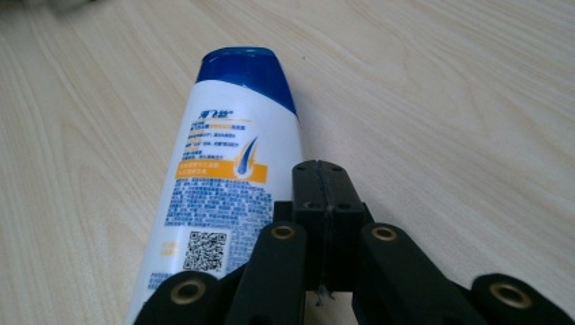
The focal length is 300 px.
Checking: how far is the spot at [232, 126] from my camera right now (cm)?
11.9 centimetres

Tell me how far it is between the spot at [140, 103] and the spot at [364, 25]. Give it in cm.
14.9 centimetres

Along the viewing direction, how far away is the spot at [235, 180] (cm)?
10.9 centimetres

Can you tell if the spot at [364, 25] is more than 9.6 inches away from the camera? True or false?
false

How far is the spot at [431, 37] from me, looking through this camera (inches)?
6.8 inches

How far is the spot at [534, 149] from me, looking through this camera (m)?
0.134 metres

